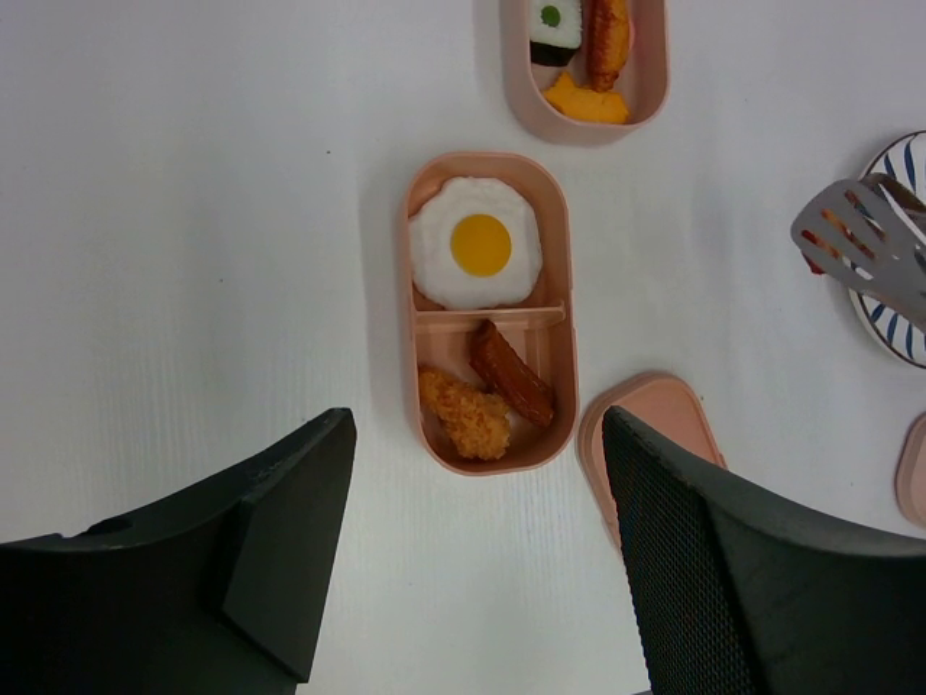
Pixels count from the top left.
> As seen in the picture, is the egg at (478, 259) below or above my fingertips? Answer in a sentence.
The egg at (478, 259) appears above the fingertips in the picture.
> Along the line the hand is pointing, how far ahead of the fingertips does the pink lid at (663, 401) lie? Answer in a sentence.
The fingertips would come level with the pink lid at (663, 401) after a forward move of 15.1 cm.
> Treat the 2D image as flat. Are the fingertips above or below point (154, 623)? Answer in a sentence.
The fingertips appear above point (154, 623) in the 2D image.
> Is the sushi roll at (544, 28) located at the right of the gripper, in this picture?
Yes.
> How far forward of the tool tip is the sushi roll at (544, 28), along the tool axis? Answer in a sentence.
For the fingertips to be even with the sushi roll at (544, 28), the arm must advance 30.5 cm.
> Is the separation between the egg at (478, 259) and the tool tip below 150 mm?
No.
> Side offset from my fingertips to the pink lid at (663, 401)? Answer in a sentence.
The left/right displacement of the pink lid at (663, 401) relative to the tool tip is 13.6 cm right.
